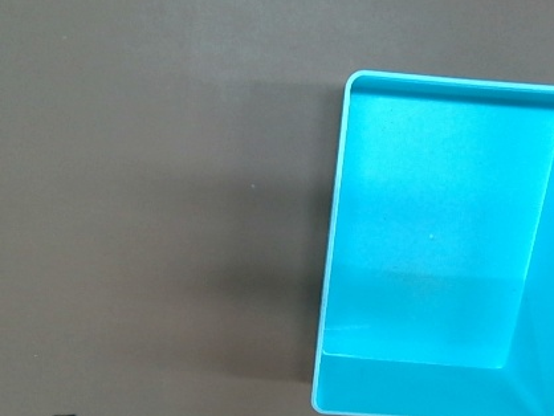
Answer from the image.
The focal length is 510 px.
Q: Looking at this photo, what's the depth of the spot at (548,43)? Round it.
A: approximately 51 cm
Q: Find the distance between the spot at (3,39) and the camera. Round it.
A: approximately 52 cm
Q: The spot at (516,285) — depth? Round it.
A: approximately 56 cm
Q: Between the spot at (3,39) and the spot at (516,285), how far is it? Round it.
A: approximately 60 cm
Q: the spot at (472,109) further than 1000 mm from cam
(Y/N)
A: N
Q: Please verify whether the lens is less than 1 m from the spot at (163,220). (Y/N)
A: Y
